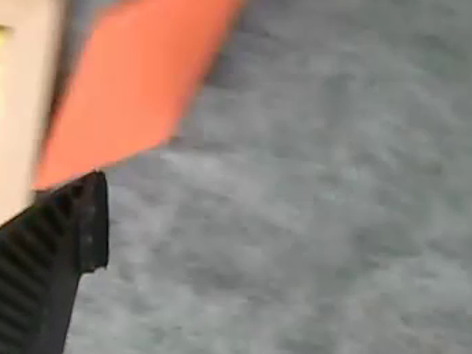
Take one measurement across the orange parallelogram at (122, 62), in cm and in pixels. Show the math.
Real size ≈ 2.7 cm
Edges: (85, 41), (189, 99)
Size in the image = √((189 - 85)² + (99 - 41)²) = 119 px
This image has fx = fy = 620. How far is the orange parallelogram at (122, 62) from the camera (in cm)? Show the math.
Distance = focal length · real size / size in the image = 620 · 2.7 / 119 = 14.1 cm
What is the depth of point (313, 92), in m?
0.152
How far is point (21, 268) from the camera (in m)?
0.099
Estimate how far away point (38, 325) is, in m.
0.089
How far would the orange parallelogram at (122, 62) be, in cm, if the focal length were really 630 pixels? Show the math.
Distance = focal length · real size / size in the image = 630 · 2.7 / 119 = 14.3 cm
